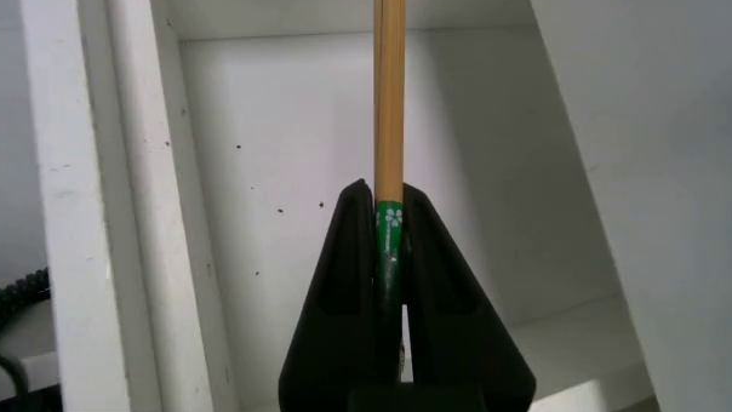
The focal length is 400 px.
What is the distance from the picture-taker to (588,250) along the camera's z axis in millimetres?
356

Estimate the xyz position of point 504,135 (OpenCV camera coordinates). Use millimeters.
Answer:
(124, -64, 359)

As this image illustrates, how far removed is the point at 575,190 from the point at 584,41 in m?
0.238

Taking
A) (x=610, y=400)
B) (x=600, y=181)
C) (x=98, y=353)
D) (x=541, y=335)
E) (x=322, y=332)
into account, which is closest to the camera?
(x=322, y=332)

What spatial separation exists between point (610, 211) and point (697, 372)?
61mm

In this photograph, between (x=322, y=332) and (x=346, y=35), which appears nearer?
(x=322, y=332)

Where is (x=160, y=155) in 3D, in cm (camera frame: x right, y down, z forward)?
(-8.9, -2.2, 16.6)

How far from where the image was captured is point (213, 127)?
304mm

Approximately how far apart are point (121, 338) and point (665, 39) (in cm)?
20.3

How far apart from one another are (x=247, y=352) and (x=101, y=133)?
195 mm

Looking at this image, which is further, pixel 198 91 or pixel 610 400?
pixel 198 91

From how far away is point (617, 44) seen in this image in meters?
0.144

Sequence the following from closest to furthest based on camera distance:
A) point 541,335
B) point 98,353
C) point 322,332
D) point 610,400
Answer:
point 322,332, point 98,353, point 610,400, point 541,335

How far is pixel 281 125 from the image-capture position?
1.028ft

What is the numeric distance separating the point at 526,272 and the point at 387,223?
0.927 ft

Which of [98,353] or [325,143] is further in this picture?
[325,143]

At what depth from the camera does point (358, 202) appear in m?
0.105

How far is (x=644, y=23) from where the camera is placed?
135 millimetres

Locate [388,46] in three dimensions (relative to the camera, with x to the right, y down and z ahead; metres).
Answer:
(0.006, -0.042, 0.105)

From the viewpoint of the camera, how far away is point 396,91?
10.2 cm

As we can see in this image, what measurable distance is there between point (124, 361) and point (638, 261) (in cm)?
18.6

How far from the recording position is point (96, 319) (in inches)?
4.85

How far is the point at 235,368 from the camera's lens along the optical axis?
0.915 ft
